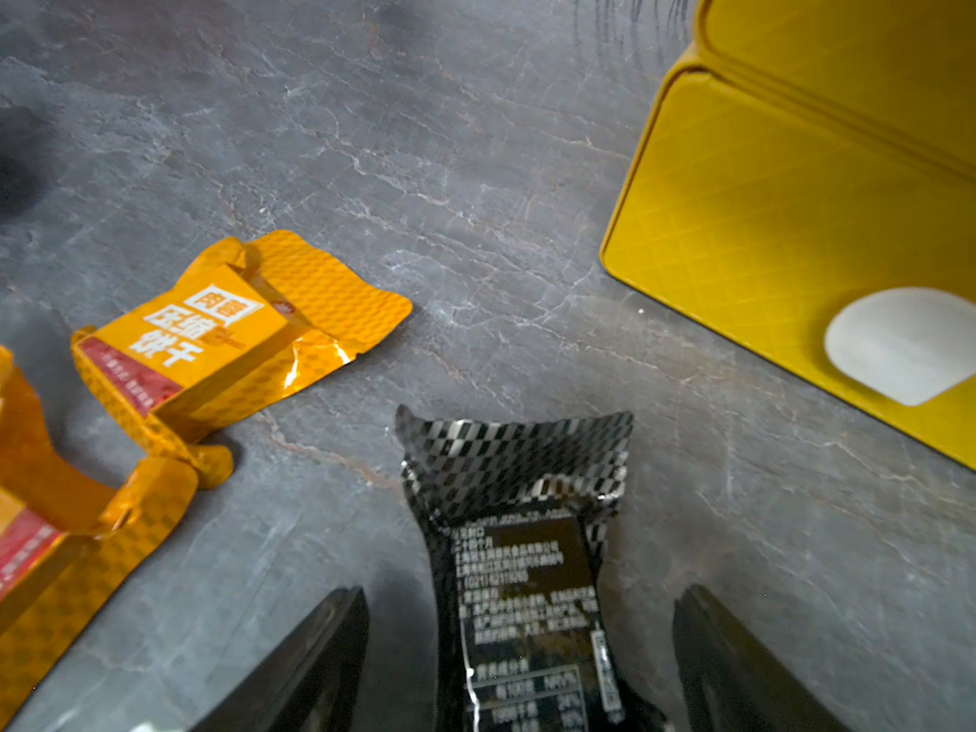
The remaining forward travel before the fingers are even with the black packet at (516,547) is 1 cm.
